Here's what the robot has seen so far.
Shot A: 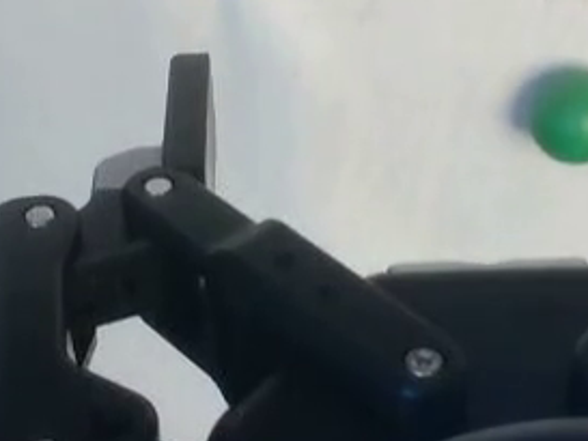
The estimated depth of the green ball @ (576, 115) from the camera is 23 in.
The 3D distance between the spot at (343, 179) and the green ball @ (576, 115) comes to 5 in.
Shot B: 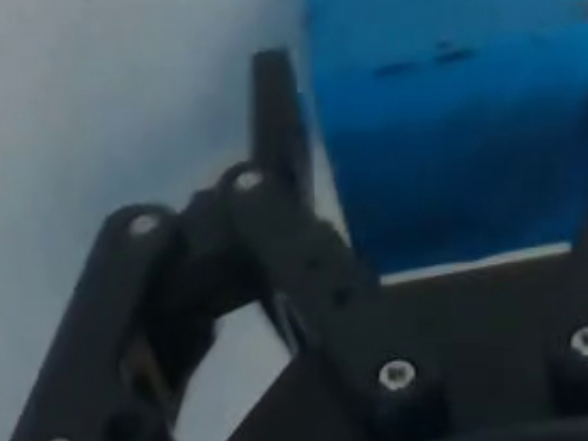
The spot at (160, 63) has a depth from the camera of 11 in.
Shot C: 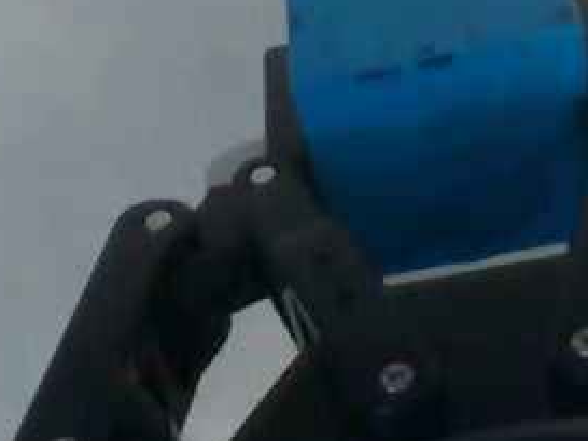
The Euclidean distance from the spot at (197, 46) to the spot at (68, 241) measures 4 in.
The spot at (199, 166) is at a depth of 17 in.
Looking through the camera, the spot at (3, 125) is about 17 in away.
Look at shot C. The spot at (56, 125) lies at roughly 17 in from the camera.
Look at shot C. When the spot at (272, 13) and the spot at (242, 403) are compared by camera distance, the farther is the spot at (242, 403).
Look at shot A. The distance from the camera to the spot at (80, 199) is 26 in.
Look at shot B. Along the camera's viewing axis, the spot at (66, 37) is 11 in out.
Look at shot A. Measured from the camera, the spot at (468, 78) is 25 in away.
